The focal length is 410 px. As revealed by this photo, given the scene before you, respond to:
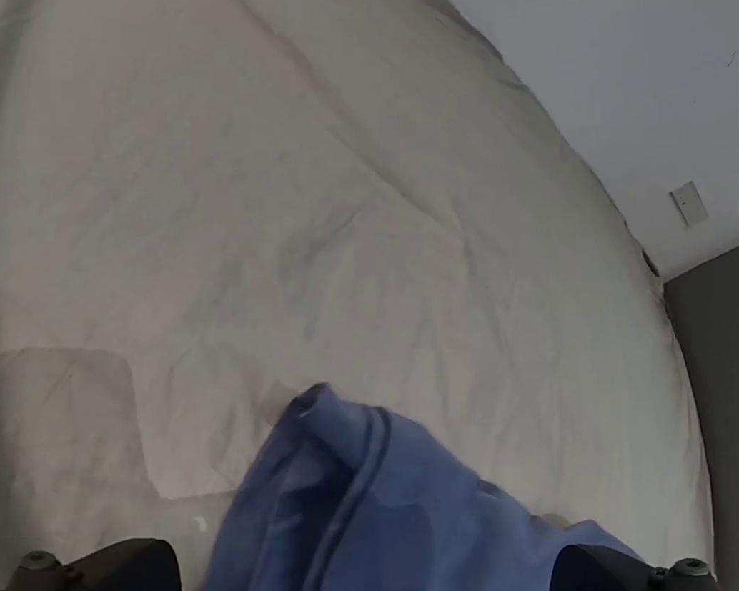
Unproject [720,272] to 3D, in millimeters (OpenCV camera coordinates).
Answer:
(1255, -135, 1112)

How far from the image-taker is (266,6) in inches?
12.26

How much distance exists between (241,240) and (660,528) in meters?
0.60

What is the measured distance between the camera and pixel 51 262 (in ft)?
0.39

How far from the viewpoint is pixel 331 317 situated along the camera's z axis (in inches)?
7.47

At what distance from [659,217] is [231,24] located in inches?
58.07

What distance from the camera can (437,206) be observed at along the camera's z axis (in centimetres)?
31.2

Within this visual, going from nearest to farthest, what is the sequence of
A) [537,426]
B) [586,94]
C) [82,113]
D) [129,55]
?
[82,113]
[129,55]
[537,426]
[586,94]

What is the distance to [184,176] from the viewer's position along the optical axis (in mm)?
173

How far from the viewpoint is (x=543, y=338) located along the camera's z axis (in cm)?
33.6

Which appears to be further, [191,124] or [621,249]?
[621,249]

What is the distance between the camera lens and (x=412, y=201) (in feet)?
0.95

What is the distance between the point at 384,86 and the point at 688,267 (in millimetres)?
1518

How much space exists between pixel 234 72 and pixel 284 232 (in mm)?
131

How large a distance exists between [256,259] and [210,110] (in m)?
0.10

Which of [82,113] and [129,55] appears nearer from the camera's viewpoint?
[82,113]

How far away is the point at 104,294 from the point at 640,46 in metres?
1.38

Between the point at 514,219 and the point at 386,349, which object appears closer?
the point at 386,349

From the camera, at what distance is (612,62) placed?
0.95m

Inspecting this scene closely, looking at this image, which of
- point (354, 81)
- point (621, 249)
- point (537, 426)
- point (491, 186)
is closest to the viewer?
point (537, 426)

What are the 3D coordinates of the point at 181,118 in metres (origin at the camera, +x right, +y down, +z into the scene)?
(-0.097, -0.095, 0.188)

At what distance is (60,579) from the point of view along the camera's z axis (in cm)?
4.8

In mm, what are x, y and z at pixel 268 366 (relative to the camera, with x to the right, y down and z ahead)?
(-41, 28, 158)
